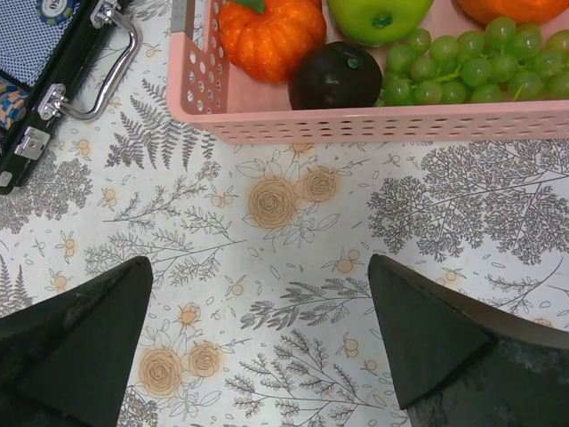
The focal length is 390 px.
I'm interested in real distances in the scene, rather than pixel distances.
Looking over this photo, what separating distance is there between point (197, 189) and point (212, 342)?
13.0 centimetres

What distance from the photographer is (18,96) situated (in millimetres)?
328

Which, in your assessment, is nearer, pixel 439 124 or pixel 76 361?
pixel 76 361

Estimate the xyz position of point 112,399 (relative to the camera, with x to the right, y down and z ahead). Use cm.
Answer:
(-5.1, 5.5, 10.9)

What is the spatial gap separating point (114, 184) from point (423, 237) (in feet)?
0.892

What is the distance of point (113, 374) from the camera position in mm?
109

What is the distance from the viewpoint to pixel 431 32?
306 millimetres

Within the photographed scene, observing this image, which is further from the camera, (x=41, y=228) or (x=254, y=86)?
(x=41, y=228)

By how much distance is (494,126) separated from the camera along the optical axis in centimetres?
25.7

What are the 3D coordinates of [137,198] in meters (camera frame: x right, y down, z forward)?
(-0.134, -0.013, 0.342)

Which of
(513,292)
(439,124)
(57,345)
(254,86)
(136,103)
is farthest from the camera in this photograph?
(136,103)

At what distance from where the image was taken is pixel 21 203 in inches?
14.32

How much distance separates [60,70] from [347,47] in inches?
9.89

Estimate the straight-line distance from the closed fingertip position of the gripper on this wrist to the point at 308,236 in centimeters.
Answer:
16.5

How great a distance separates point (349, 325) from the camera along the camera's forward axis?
29.8cm

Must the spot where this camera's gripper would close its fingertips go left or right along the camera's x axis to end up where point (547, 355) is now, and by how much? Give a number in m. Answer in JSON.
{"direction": "right", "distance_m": 0.049}

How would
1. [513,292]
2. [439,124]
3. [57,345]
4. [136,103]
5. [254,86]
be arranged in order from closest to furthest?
[57,345], [439,124], [513,292], [254,86], [136,103]

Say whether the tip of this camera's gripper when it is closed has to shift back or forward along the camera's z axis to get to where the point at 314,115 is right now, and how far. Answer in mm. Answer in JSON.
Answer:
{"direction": "forward", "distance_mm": 88}

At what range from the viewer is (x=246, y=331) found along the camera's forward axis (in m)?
0.311

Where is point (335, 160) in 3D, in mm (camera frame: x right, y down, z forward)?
(41, -43, 316)

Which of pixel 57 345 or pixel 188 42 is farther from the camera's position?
pixel 188 42

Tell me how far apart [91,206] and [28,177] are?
3.19 inches

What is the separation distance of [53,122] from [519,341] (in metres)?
0.401

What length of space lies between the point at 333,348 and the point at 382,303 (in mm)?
177

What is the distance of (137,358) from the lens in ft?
1.062

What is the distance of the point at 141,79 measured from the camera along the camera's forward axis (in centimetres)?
35.7

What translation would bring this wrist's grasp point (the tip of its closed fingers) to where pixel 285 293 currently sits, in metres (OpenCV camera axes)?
(0.011, 0.044, 0.161)
